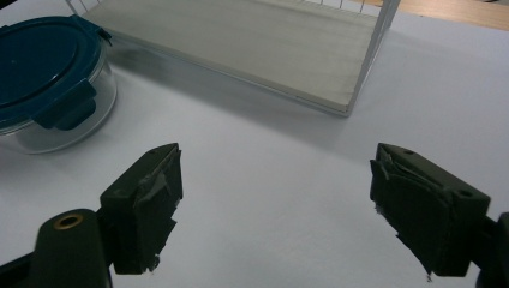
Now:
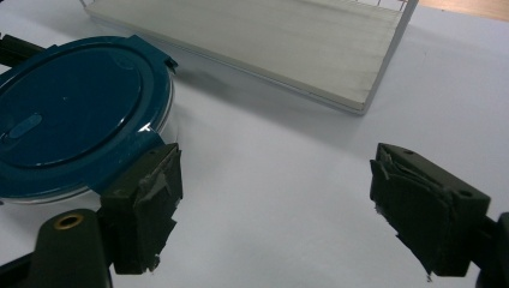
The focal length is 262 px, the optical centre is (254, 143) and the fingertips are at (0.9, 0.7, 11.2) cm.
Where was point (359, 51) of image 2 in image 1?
[343, 55]
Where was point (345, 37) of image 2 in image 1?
[329, 43]
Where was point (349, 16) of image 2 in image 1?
[334, 22]
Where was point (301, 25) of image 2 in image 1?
[287, 32]
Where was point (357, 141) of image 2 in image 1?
[342, 142]
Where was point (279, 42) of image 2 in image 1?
[265, 48]
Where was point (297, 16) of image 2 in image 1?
[283, 23]
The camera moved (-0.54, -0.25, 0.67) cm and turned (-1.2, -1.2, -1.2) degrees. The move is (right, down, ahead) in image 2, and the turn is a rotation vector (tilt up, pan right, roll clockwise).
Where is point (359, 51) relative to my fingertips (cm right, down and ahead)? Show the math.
Match in image 1: (343, 55)
Lens distortion: small
Without the rotation = (343, 55) rotated by (1.2, 1.2, 1.2) degrees = (352, 50)
Disparity in x = 352 - 359 = -7 px, too small to triangulate
Depth: about 26.7 cm
Right of the camera: about 10.8 cm
Down from the camera: about -9.5 cm
Offset = (right, down, depth) - fingertips = (10.8, -9.5, 26.7) - (0.9, 0.7, 11.2) = (9.9, -10.2, 15.5) cm
Would closing now pinch that exact spot? no
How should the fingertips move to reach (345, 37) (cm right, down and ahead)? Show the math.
Match in image 1: (329, 43)
Lens distortion: small
Without the rotation = (329, 43) rotated by (1.2, 1.2, 1.2) degrees = (338, 38)
Disparity in x = 338 - 345 = -7 px, too small to triangulate
Depth: about 28.0 cm
Right of the camera = (x - centre x) * depth / focal length = (345 - 254) * 28.0 / 262 = 9.7 cm
Down from the camera = (y - centre y) * depth / focal length = (37 - 143) * 28.0 / 262 = -11.3 cm
Offset = (right, down, depth) - fingertips = (9.7, -11.3, 28.0) - (0.9, 0.7, 11.2) = (8.8, -12.0, 16.8) cm
Would closing now pinch that exact spot? no
